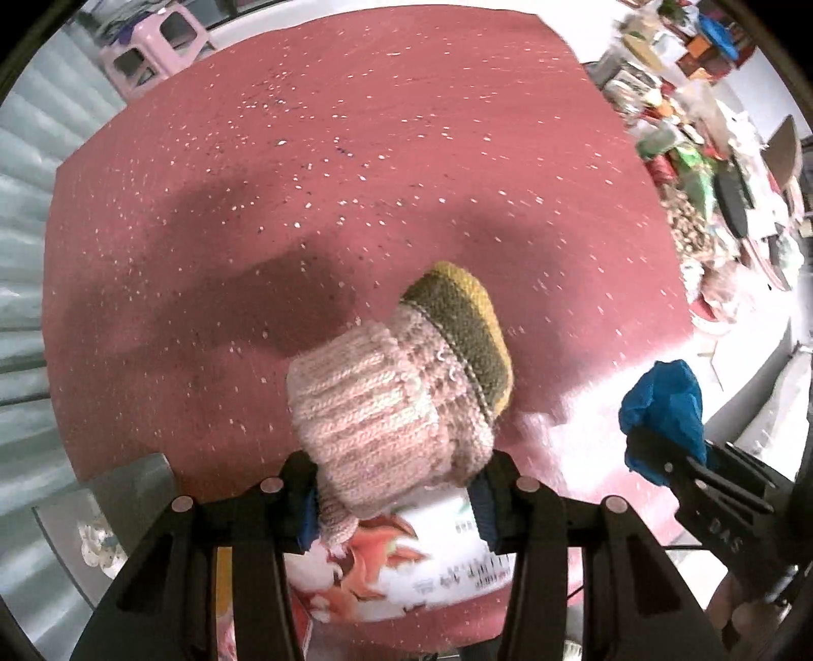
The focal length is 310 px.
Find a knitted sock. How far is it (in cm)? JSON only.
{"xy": [402, 386], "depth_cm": 8.7}
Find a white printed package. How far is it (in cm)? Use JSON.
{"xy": [422, 559], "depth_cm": 15.7}
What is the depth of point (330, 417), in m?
0.086
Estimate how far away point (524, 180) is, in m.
0.196
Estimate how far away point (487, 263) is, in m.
0.197
